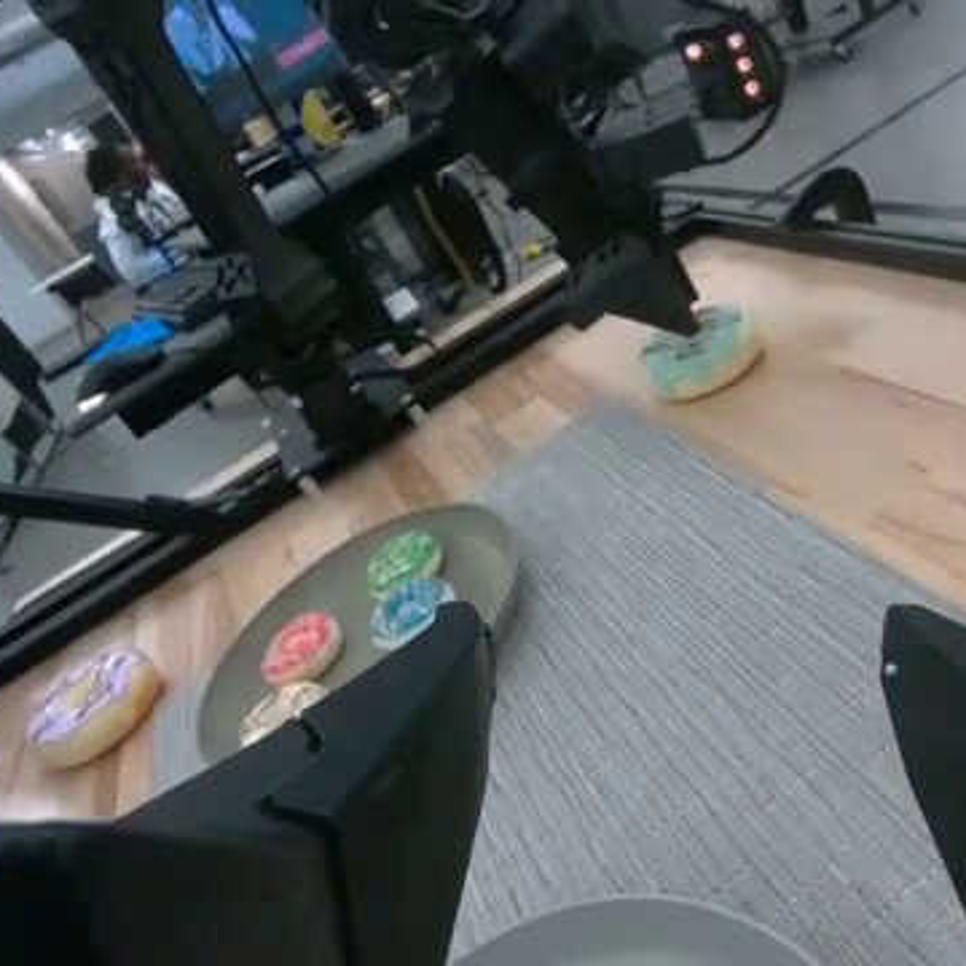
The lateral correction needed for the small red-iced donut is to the left.
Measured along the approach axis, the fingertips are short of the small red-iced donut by 12.8in.
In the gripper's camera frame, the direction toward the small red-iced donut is down.
